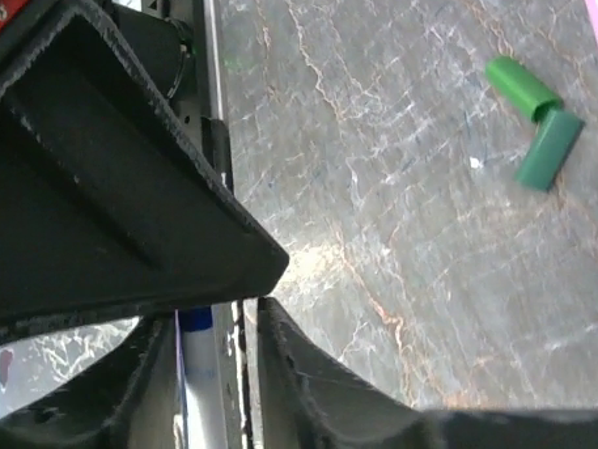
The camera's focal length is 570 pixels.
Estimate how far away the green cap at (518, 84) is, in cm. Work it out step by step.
Real span ≈ 3.0 cm
Endpoints: (493, 60), (546, 111)
Apparent span = √((546 − 493)² + (111 − 60)²) = 74 px
Distance from the camera = focal length × real span / apparent span = 570 × 3.0 / 74 = 23.1 cm
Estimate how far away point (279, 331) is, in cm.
11.4
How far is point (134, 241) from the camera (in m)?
0.12
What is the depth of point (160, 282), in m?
0.12
